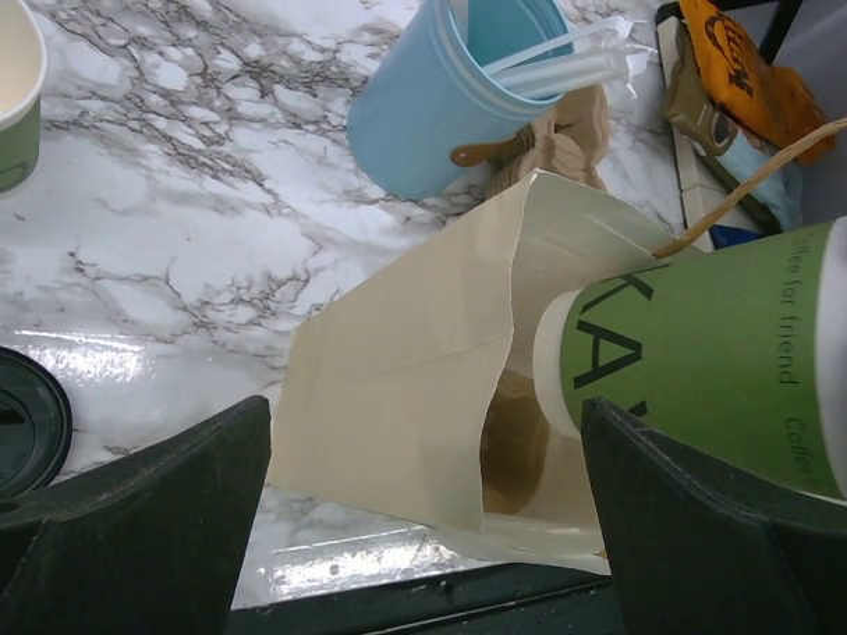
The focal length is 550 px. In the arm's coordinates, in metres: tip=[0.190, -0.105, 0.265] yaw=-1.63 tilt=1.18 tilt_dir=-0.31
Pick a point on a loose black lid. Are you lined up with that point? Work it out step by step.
Loose black lid: pixel (29, 418)
Where the gripper would land if lowered vertically: (240, 444)
Offset right in the picture ≈ -0.115 m
Offset up in the picture ≈ 0.011 m
Picture right, in the arm's axes = (cos(yaw), sin(yaw)) = (cos(-1.63), sin(-1.63)) = (-0.059, -0.998)
Picture up, in the arm's axes = (-sin(yaw), cos(yaw)) = (0.998, -0.059)
Move = offset right × picture right + offset up × picture up = -0.115 × (-0.059, -0.998) + 0.011 × (0.998, -0.059) = (0.018, 0.114) m
Goal = tip + move = (0.190, -0.105) + (0.018, 0.114) = (0.208, 0.009) m
Length of the move = √(0.018² + 0.114²) = 0.115 m
Lined up (within 0.02 m)? 0.115 ≥ 0.02, so no
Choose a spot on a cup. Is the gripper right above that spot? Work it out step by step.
Cup: pixel (711, 364)
Where the gripper would land if lowered vertically: (240, 444)
Offset right in the picture ≈ 0.065 m
Offset up in the picture ≈ 0.012 m
Picture right, in the arm's axes = (cos(yaw), sin(yaw)) = (cos(-1.63), sin(-1.63)) = (-0.059, -0.998)
Picture up, in the arm's axes = (-sin(yaw), cos(yaw)) = (0.998, -0.059)
Move = offset right × picture right + offset up × picture up = 0.065 × (-0.059, -0.998) + 0.012 × (0.998, -0.059) = (0.008, -0.066) m
Goal = tip + move = (0.190, -0.105) + (0.008, -0.066) = (0.198, -0.171) m
Length of the move = √(0.008² + (-0.066)²) = 0.066 m
Lined up (within 0.02 m)? 0.066 ≥ 0.02, so no
